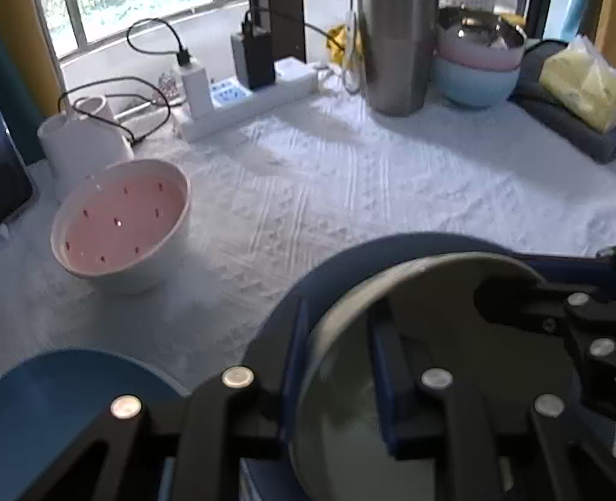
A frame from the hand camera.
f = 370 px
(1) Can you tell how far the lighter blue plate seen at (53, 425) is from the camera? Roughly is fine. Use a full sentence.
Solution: Seen from the camera, the lighter blue plate seen at (53, 425) lies at a depth of 18 centimeters.
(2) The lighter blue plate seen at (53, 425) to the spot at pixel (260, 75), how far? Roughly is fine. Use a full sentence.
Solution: In the real scene, the lighter blue plate seen at (53, 425) and the spot at pixel (260, 75) are separated by 41 centimeters, point to point.
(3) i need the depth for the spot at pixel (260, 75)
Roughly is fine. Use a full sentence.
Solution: The estimated depth of the spot at pixel (260, 75) from the camera is 40 centimeters.
